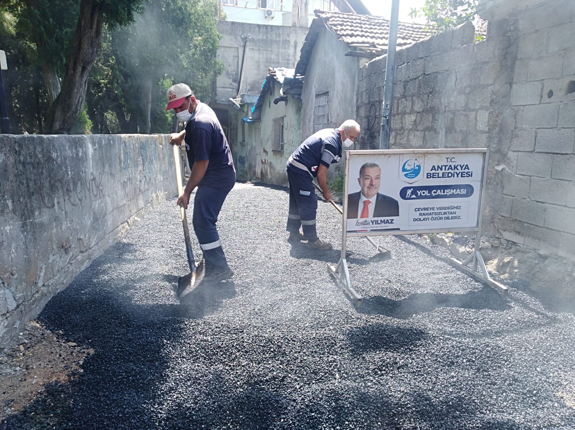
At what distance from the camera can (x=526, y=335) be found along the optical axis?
3.27m

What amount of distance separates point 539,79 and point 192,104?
11.8ft

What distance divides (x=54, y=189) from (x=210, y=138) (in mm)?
1443

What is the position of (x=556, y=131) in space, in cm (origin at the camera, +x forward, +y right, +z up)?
(441, 269, 84)

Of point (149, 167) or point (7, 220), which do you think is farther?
point (149, 167)

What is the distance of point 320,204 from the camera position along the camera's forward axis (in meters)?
9.10

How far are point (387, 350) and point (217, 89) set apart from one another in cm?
2604

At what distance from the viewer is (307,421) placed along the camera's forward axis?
2.33 meters

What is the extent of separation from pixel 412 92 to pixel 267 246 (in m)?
3.56

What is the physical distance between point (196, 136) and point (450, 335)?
2.76 metres

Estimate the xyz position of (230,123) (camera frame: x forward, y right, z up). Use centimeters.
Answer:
(2855, -369, 594)

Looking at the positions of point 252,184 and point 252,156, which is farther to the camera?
point 252,156

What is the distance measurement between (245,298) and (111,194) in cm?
276

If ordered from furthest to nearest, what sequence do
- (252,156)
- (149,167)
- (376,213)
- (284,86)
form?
(252,156)
(284,86)
(149,167)
(376,213)

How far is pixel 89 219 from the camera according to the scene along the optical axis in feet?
15.6

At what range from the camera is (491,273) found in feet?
15.6

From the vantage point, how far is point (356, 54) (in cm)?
964

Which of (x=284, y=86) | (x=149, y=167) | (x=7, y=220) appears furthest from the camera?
(x=284, y=86)

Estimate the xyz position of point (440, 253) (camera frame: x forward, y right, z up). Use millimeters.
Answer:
(5422, 1884, -470)

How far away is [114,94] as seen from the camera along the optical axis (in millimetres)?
18875

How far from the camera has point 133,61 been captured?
56.1ft

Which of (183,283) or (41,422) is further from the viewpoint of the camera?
(183,283)

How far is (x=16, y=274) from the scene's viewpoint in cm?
311
